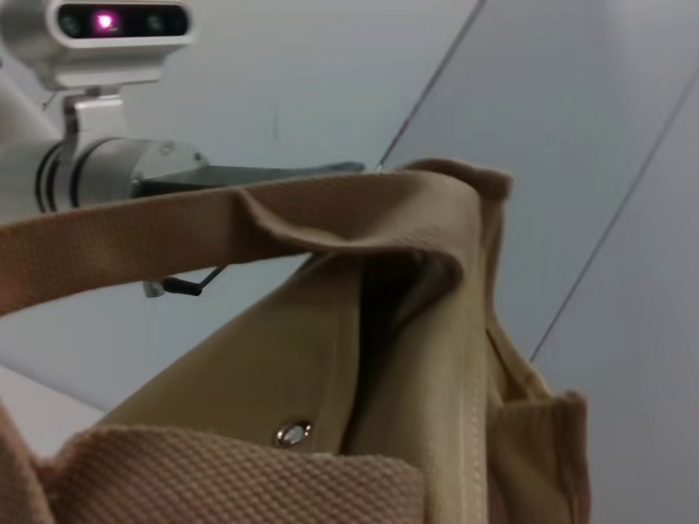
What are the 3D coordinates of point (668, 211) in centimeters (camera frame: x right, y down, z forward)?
(31.5, -5.3, 67.5)

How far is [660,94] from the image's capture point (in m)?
0.748

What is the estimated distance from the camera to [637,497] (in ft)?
1.910

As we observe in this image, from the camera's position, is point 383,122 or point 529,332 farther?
point 383,122

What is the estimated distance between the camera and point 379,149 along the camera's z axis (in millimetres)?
1008

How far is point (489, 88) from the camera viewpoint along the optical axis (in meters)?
0.941

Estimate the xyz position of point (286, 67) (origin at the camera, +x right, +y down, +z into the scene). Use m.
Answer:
(-0.095, -0.267, 0.901)

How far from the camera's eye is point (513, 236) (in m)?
0.799

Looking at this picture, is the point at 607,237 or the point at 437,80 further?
the point at 437,80

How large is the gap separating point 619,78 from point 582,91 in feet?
0.150

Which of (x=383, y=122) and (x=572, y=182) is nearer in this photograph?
(x=572, y=182)

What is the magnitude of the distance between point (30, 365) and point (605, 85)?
0.795 meters

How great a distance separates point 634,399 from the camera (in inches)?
24.03

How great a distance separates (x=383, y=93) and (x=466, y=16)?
182mm

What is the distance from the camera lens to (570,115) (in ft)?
2.704

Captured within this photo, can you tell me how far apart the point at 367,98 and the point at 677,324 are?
0.547m

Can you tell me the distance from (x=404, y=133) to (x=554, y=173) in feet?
0.962

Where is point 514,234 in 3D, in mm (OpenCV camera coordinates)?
(191, -36, 799)

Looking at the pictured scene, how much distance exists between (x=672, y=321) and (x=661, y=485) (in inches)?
5.80

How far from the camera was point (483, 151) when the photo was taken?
0.897 m

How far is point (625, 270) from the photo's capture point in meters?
0.679
